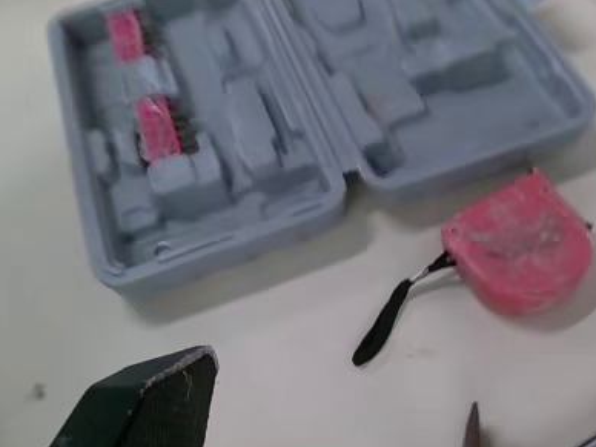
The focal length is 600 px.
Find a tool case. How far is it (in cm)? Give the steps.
Position in the image: (229, 92)
Edge pixels: (73, 162), (536, 24)
Apparent size = sqrt((536 - 73)**2 + (162 - 24)**2) = 483 px
Actual size ~ 25.5 cm
Distance from the camera = focal length * actual size / apparent size = 600 * 25.5 / 483 = 31.7 cm
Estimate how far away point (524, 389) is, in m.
0.249
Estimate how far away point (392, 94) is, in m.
0.320
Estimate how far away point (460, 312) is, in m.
0.266
